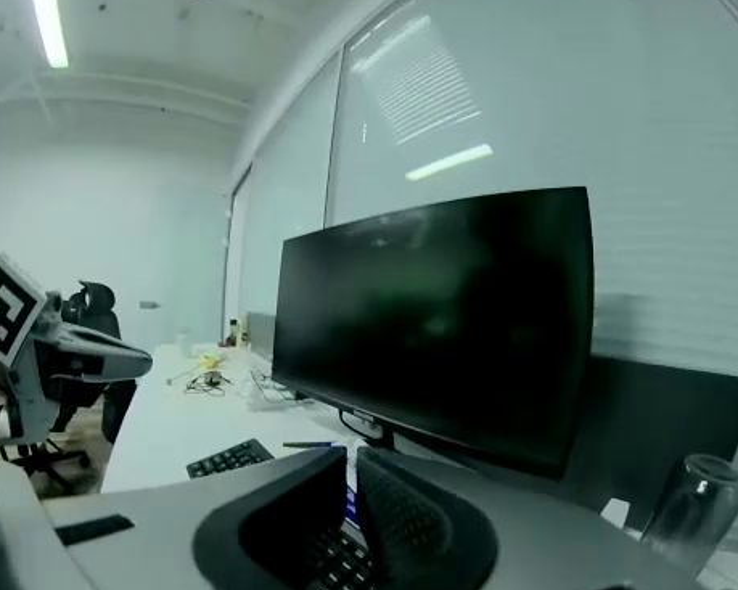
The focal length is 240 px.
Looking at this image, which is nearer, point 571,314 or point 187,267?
point 571,314

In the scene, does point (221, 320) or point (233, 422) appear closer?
point (233, 422)

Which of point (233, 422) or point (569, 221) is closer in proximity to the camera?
point (569, 221)

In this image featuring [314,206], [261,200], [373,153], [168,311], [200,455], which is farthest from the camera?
[168,311]

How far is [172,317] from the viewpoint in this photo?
2.17 metres

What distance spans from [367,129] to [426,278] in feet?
2.34

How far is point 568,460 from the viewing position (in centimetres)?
20.5

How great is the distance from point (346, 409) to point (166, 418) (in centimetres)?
48.0

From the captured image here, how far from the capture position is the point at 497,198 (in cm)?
31.4

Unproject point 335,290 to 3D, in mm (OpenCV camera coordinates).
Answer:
(-66, -10, 471)

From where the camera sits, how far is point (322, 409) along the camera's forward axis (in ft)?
2.10

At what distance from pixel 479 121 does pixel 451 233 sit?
359 mm

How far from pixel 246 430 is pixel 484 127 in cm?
87.4

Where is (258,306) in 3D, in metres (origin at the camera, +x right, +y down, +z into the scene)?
(-0.708, 0.059, 1.463)

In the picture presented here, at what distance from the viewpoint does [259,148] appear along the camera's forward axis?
186.2cm

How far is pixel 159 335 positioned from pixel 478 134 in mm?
3030

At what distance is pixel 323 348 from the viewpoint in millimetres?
470

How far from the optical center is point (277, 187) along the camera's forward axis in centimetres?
140.6

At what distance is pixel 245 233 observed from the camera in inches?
72.31

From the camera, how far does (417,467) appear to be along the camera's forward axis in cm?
7.4

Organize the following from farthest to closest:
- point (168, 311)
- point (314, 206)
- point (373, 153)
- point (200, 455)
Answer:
point (168, 311), point (314, 206), point (373, 153), point (200, 455)

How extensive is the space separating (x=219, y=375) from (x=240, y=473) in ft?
2.98

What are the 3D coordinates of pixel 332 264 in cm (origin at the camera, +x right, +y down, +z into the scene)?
(-7.4, -6.2, 48.8)
